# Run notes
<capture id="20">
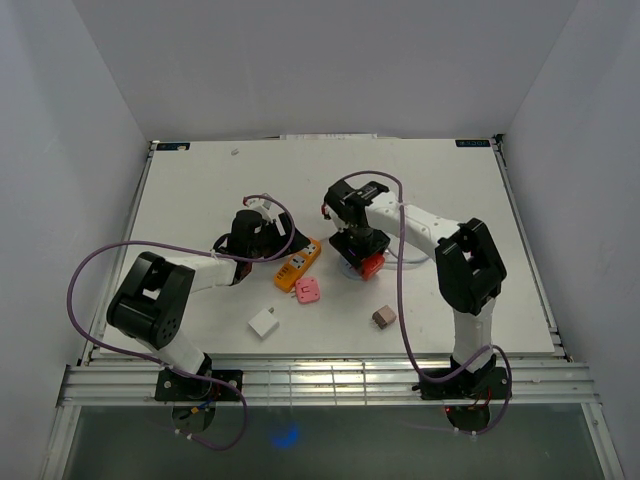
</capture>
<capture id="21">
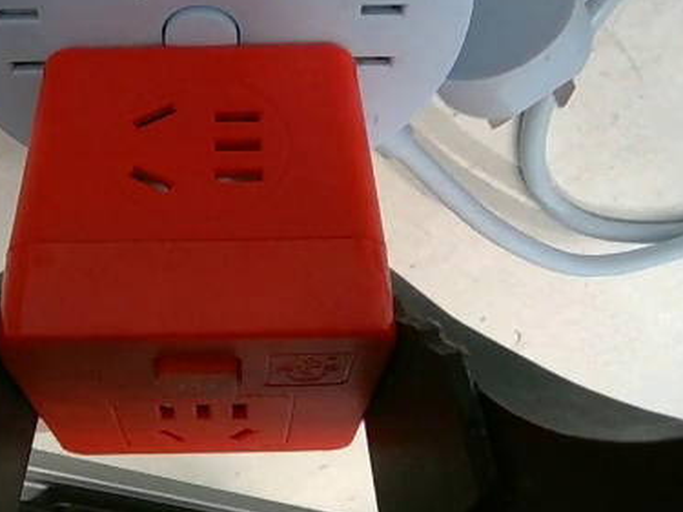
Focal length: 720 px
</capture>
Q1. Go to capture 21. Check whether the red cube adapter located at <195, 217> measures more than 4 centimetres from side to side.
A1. yes

